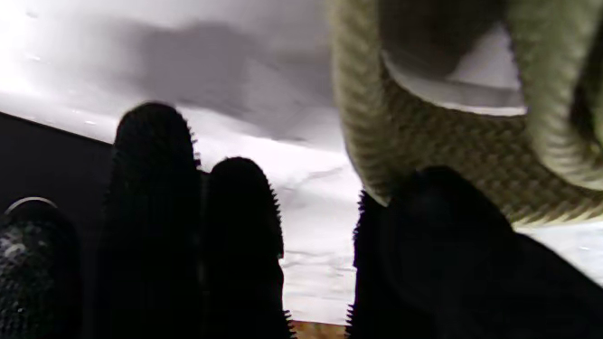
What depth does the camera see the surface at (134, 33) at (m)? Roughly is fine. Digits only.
0.11
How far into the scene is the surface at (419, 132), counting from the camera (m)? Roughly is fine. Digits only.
0.12
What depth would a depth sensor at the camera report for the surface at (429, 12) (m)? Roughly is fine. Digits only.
0.10
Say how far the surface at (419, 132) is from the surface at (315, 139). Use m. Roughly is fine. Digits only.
0.05
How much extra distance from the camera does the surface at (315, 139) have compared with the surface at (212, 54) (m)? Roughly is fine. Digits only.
0.04
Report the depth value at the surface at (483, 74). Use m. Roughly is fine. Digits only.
0.12
